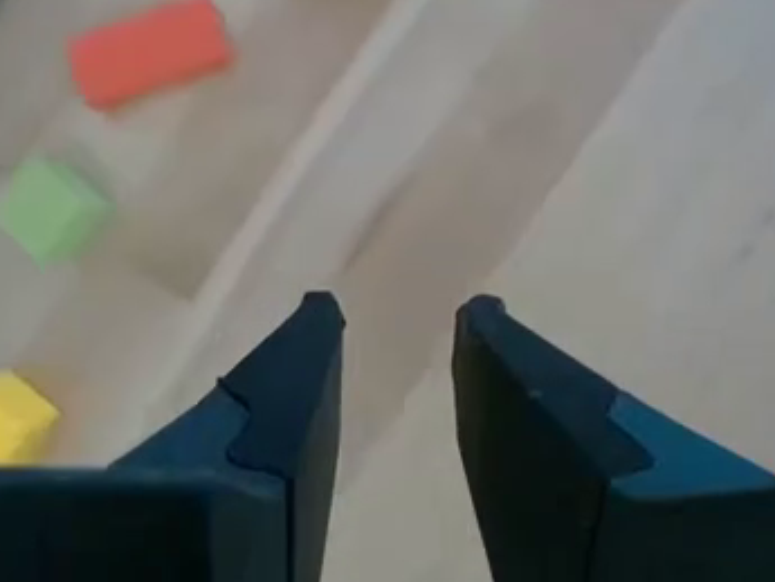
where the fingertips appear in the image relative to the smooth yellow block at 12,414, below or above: Above.
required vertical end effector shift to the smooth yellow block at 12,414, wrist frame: Down 0.122 m.
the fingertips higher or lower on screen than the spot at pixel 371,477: Higher.
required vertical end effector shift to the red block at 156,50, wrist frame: Up 0.013 m.
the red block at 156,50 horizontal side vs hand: Left.
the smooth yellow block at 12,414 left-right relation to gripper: Left.
